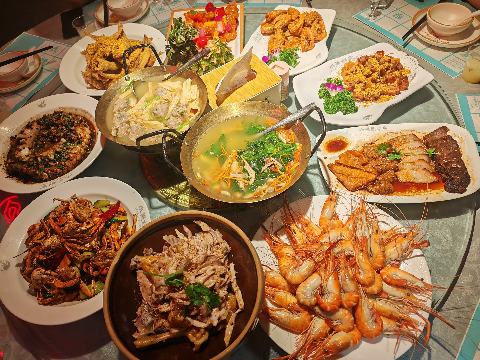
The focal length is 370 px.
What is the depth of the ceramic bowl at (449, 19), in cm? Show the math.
Edge pixels: (426, 14), (479, 14)
Physical span ≈ 14.3 cm
Span in the image = 479 - 426 = 53 px
Distance = focal length * physical span / span in the image = 370 * 14.3 / 53 = 99.8 cm
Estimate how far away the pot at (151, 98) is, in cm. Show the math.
Edge pixels: (96, 109), (204, 109)
Physical span ≈ 26.0 cm
Span in the image = 204 - 96 = 108 px
Distance = focal length * physical span / span in the image = 370 * 26.0 / 108 = 89.1 cm
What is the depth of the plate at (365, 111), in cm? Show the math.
Edge pixels: (303, 106), (409, 55)
Physical span ≈ 28.6 cm
Span in the image = sqrt((409 - 303)^2 + (106 - 55)^2) = 118 px
Distance = focal length * physical span / span in the image = 370 * 28.6 / 118 = 89.7 cm
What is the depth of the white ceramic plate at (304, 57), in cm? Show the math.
Edge pixels: (240, 54), (328, 54)
Physical span ≈ 24.5 cm
Span in the image = 328 - 240 = 88 px
Distance = focal length * physical span / span in the image = 370 * 24.5 / 88 = 103.0 cm
